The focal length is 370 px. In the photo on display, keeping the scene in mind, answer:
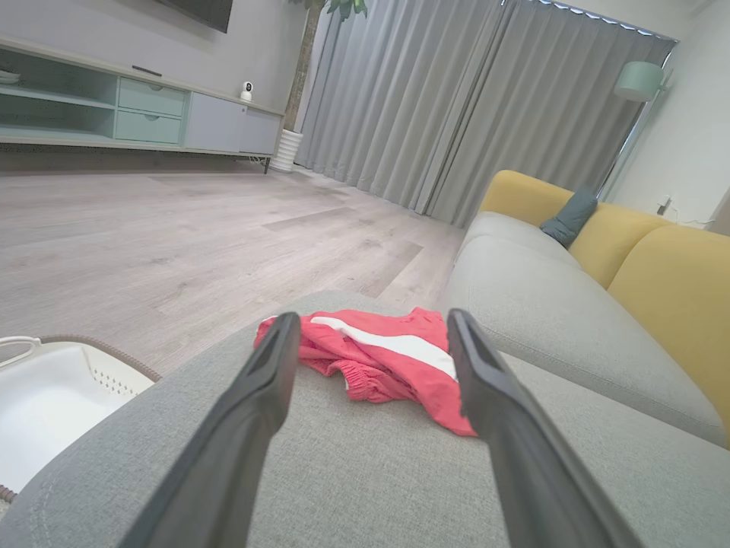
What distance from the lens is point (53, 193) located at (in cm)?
145.9

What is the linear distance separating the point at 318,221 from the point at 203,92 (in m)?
0.993

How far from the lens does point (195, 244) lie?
1.452m

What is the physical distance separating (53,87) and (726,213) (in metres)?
2.958

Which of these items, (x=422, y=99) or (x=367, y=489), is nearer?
(x=367, y=489)

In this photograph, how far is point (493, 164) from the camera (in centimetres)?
362.6

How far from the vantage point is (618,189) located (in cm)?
293.3

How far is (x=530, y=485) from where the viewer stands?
0.058 meters

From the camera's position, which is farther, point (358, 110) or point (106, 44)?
point (358, 110)

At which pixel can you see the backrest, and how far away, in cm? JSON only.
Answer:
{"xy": [720, 304], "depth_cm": 87.1}

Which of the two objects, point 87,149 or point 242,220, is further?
point 87,149

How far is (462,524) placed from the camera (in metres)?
0.251

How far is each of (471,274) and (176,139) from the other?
75.88 inches

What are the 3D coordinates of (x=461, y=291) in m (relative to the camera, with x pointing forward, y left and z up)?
(0.926, -0.241, -0.043)

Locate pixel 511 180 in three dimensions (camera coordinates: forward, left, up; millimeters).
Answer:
(2821, -1109, 706)

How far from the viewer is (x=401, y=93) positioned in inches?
145.27

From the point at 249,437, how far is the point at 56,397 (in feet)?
2.233

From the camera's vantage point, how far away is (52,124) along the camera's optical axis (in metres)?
1.646
